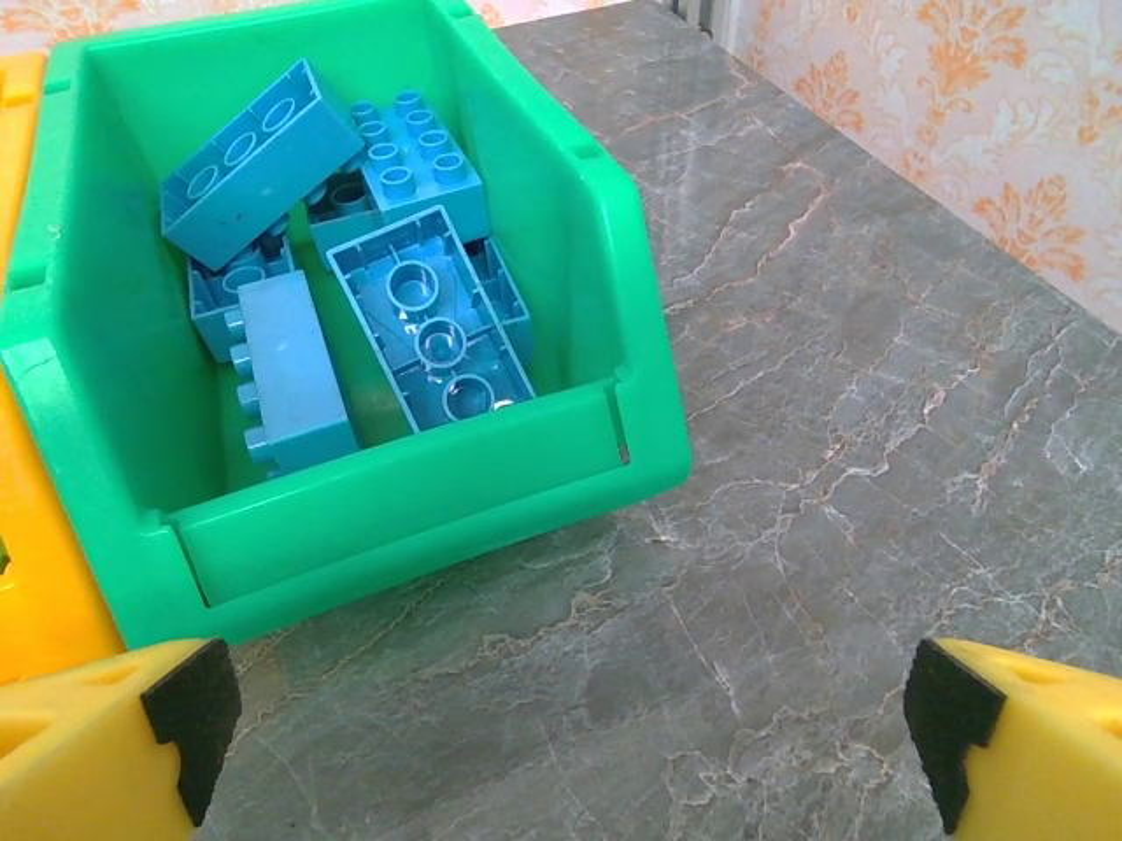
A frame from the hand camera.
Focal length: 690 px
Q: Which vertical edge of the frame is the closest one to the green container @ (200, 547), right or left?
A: left
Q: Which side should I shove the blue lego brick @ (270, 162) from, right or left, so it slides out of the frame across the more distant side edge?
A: left
